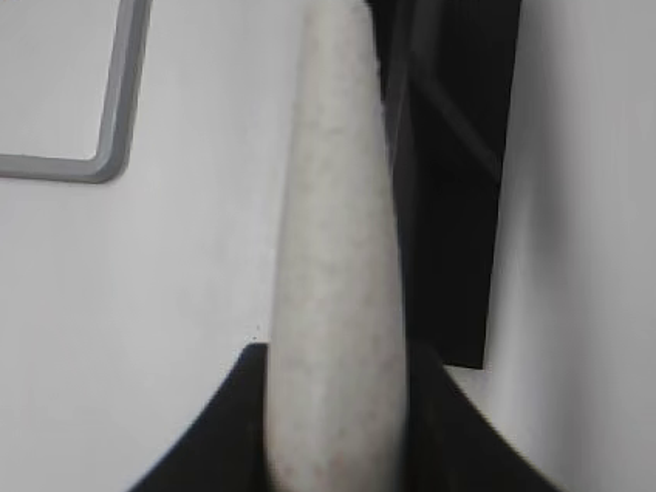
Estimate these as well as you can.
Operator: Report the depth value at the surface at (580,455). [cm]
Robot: 28.8 centimetres
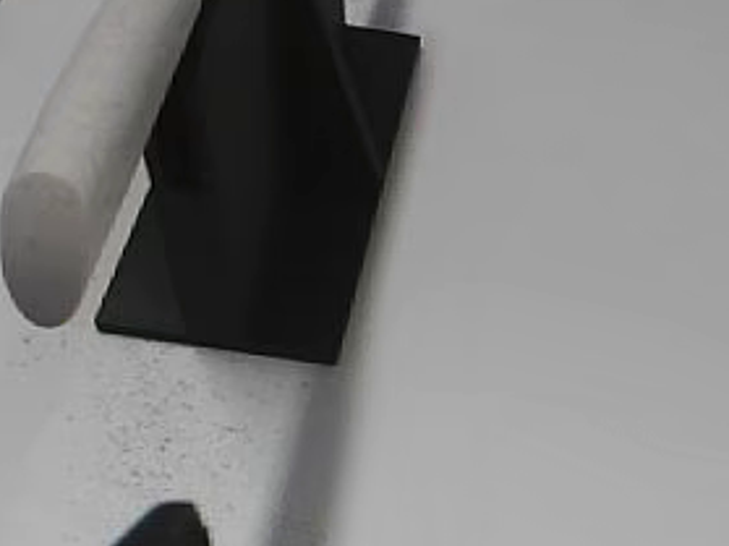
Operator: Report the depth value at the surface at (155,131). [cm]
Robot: 33.9 centimetres
